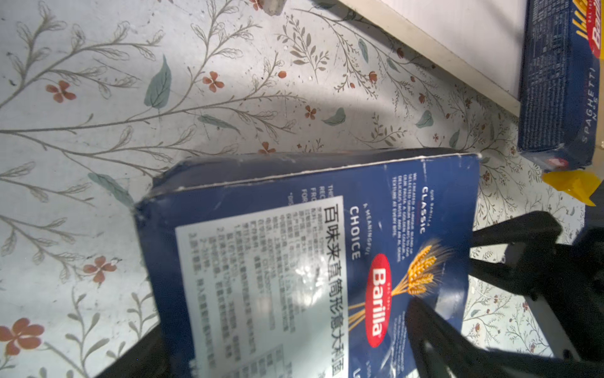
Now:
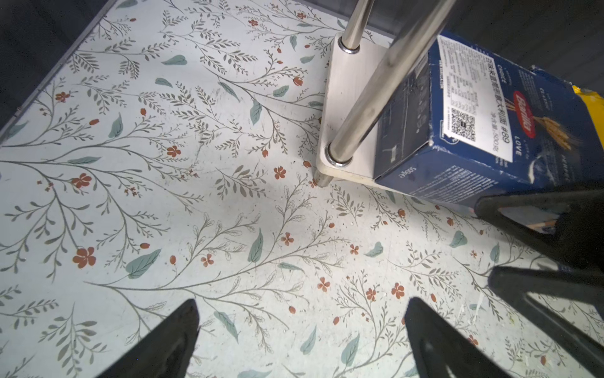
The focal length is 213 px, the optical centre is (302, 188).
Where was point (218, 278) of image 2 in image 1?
[90, 124]
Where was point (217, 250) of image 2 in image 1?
[80, 78]
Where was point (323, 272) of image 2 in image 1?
[267, 135]
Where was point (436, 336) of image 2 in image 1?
on the gripper
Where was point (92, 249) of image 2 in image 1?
out of view
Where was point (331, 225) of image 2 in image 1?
[282, 74]
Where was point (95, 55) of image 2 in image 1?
out of view
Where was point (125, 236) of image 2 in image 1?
out of view
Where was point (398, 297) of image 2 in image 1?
hidden
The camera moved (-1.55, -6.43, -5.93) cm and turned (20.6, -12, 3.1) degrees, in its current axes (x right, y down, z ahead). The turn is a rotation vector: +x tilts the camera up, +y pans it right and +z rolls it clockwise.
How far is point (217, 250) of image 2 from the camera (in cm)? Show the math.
In image 1: (80, 78)
Lens distortion: small, but non-square pixels can throw off triangulation
Depth ≈ 22.8 cm
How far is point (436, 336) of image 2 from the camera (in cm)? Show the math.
In image 1: it moves with the camera, so can't triangulate
Depth ≈ 7.4 cm
